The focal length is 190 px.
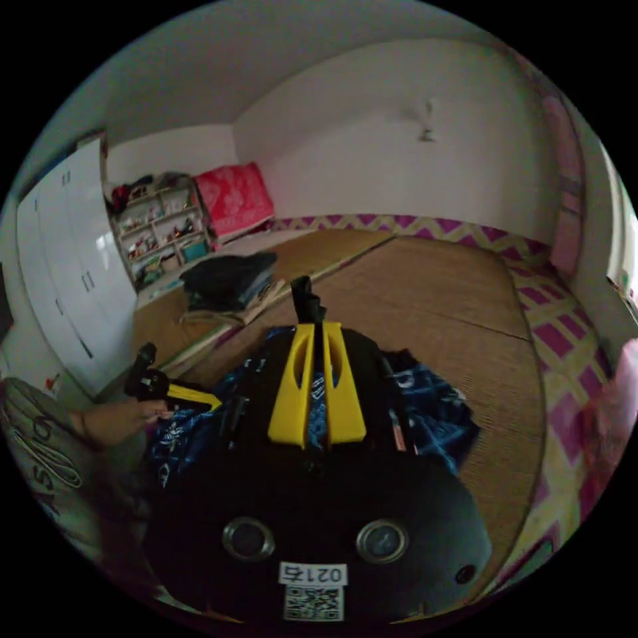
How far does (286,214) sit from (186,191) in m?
1.92

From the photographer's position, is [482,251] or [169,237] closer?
[482,251]

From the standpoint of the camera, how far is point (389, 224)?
73.57 inches

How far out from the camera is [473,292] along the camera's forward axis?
755 mm

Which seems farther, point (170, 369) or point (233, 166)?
point (233, 166)

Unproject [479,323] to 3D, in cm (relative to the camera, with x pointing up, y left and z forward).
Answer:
(1.0, -62.2, 58.4)

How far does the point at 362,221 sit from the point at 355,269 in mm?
1382

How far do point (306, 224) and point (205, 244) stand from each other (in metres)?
1.77

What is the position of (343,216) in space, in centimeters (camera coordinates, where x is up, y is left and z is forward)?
(140.2, -30.4, 219.6)

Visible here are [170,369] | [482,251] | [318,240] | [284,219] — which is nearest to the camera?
[170,369]

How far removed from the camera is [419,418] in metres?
0.36

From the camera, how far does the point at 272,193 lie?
106.53 inches

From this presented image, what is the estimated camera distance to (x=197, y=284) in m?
0.76

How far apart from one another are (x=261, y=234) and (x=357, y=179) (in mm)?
1803

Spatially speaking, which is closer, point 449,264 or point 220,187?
point 449,264

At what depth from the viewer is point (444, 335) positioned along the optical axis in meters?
0.56

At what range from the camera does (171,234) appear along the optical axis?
2.30m

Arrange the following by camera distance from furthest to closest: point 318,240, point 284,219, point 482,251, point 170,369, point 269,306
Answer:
point 284,219, point 318,240, point 482,251, point 269,306, point 170,369

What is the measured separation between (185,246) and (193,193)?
0.92 metres

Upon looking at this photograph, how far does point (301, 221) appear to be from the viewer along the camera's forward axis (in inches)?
105.14

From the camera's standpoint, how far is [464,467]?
255 mm

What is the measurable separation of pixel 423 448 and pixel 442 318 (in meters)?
0.51

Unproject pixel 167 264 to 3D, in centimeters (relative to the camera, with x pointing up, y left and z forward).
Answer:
(98.3, 246.1, 236.6)
